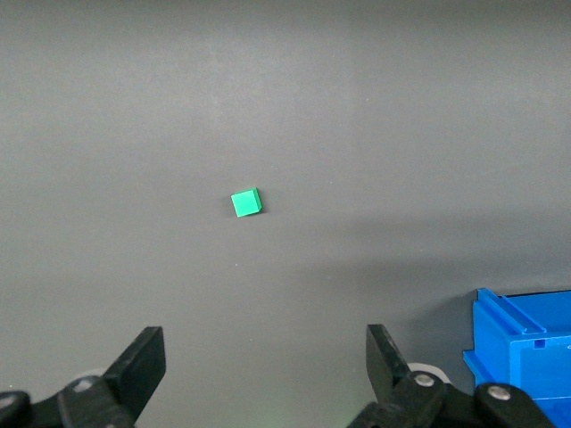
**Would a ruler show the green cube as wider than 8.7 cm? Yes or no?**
no

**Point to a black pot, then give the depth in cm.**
black pot not found

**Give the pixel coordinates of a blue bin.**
(x=522, y=348)

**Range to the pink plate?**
not in view

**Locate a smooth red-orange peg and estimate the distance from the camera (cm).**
not in view

